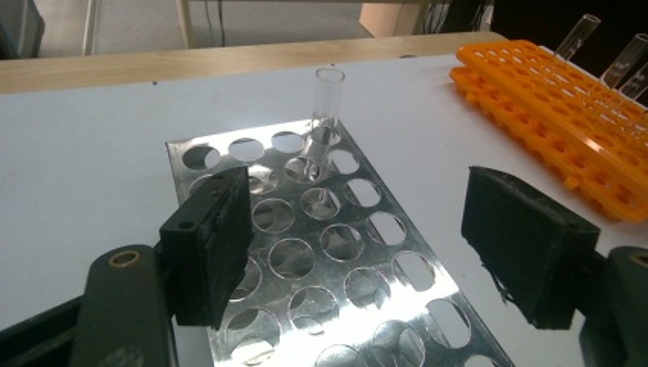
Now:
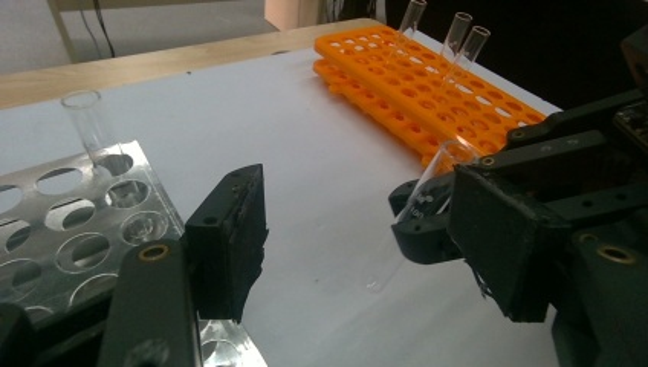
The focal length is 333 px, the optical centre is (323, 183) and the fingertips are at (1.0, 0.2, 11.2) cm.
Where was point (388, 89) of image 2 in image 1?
[536, 104]
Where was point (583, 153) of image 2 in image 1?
out of view
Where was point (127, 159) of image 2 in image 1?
[335, 132]
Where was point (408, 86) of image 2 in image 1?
[557, 104]
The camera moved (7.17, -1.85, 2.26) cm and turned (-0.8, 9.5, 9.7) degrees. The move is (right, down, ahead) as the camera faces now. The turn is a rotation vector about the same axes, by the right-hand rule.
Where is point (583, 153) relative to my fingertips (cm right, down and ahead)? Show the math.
Same point in image 1: out of view, so can't triangulate
Estimated depth: about 13.8 cm
Right of the camera = (x - centre x) * depth / focal length = (583 - 323) * 13.8 / 333 = 10.8 cm
Down from the camera = (y - centre y) * depth / focal length = (153 - 183) * 13.8 / 333 = -1.2 cm
Offset = (right, down, depth) - fingertips = (10.8, -1.2, 13.8) - (1.0, 0.2, 11.2) = (9.8, -1.4, 2.6) cm
Between the fingers? no
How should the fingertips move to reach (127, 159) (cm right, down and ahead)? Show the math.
Same point in image 1: (335, 132)
Lens distortion: small
Corrected for the turn = (335, 132) rotated by (0.8, -9.5, -9.7) degrees = (270, 130)
Parallax in x = 270 - 127 = 143 px
Pixels from centre = 270 - 323 = -53 px
Depth = (focal length * move right - pixels from centre * move ahead) / parallax = (333 * 7.17 - (-53) * 2.26) / 143 = (2387.61 - (-119.78)) / 143 = 2507.39 / 143 = 17.5 cm
Right of the camera = (x - centre x) * depth / focal length = (127 - 323) * 17.5 / 333 = -10.3 cm
Down from the camera = (y - centre y) * depth / focal length = (159 - 183) * 17.5 / 333 = -1.3 cm
Offset = (right, down, depth) - fingertips = (-10.3, -1.3, 17.5) - (1.0, 0.2, 11.2) = (-11.3, -1.5, 6.3) cm
Between the fingers? no
